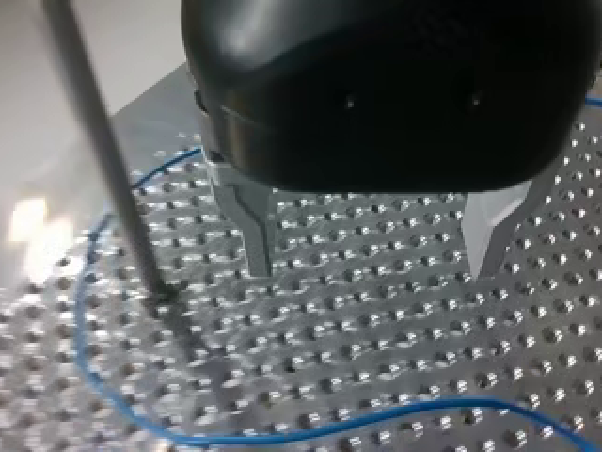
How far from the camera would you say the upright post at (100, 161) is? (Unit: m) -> 0.216
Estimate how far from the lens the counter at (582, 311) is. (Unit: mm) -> 283
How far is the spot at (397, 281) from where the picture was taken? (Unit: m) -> 0.294
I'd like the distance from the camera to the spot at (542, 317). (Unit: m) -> 0.280
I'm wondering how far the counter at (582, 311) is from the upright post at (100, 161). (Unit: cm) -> 23.6
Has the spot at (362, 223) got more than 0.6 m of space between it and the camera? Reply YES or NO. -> NO
